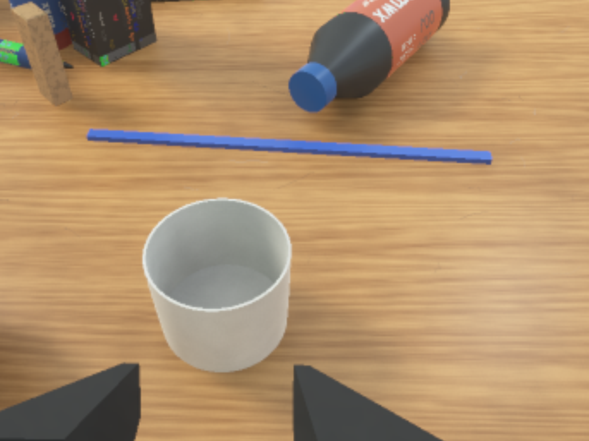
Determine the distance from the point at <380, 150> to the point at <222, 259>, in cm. 14 centimeters
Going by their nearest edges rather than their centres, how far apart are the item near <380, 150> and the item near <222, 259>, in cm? 10 centimeters
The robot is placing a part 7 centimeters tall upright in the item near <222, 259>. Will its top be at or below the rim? no
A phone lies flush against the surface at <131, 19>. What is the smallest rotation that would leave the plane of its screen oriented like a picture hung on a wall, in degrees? 0°
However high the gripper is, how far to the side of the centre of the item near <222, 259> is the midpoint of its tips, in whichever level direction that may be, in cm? 10 centimeters
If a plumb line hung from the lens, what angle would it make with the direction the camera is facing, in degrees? 44°
